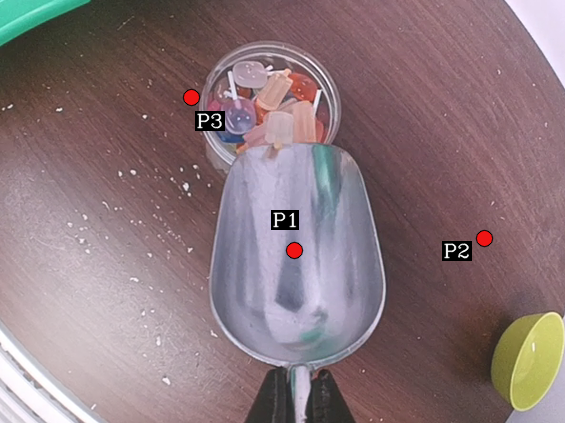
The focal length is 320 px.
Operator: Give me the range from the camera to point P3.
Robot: around 22.5 cm
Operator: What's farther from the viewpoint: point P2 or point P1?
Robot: point P2
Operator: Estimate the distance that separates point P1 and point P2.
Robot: around 27.4 cm
